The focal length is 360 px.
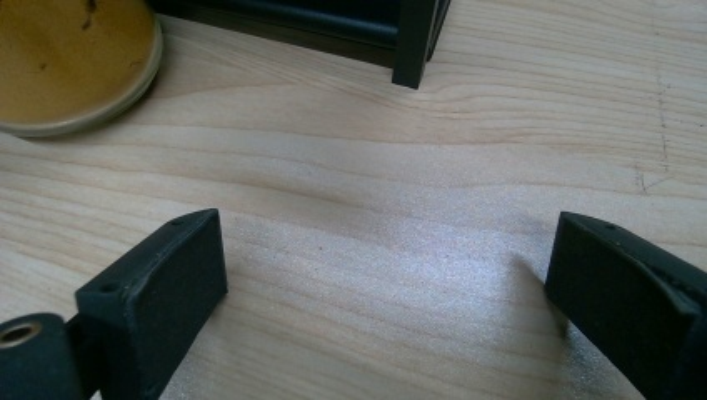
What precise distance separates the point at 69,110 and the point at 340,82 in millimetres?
113

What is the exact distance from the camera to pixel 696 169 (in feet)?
0.473

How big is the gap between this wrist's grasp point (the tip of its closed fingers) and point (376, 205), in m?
0.027

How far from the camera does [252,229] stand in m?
0.135

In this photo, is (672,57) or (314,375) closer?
(314,375)

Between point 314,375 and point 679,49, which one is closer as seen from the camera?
point 314,375

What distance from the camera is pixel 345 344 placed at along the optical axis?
117mm

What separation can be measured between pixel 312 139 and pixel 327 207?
1.30 inches

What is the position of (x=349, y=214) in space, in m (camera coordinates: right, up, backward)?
(-0.001, -0.005, -0.137)

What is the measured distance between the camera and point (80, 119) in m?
0.148

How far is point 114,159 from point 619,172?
207 mm

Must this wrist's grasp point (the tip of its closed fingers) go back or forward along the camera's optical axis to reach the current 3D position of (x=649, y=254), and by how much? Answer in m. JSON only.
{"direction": "back", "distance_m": 0.041}

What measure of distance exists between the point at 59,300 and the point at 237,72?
0.381 feet

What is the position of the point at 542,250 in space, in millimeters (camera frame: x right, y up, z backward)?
(69, -18, -130)

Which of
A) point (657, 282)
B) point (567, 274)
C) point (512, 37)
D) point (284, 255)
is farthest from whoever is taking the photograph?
point (512, 37)

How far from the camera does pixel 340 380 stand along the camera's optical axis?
0.113 m

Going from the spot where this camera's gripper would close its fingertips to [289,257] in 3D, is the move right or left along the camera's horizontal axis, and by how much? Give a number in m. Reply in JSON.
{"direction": "left", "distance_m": 0.032}

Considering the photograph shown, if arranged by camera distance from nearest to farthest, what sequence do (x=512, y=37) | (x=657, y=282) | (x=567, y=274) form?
1. (x=657, y=282)
2. (x=567, y=274)
3. (x=512, y=37)

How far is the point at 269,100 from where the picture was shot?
163 millimetres

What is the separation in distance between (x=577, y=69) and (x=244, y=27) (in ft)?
0.539

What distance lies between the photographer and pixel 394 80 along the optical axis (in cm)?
16.4

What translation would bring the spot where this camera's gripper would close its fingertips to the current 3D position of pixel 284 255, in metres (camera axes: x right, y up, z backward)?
(-0.033, -0.011, -0.018)

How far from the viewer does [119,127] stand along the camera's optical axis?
158 millimetres

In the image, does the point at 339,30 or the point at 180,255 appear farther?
the point at 339,30

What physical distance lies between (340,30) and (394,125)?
0.046 meters

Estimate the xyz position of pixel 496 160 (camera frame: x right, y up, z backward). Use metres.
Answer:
(0.059, 0.016, -0.147)

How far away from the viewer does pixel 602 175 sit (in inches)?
5.64
